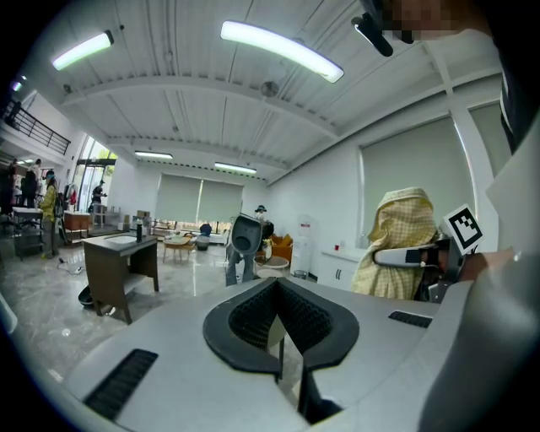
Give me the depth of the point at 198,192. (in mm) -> about 4616 mm
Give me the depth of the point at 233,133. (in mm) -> about 2482 mm
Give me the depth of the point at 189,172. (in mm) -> about 4395 mm
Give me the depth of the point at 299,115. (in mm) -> about 1614 mm
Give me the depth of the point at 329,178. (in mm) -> about 2364 mm
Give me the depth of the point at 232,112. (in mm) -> about 1858 mm
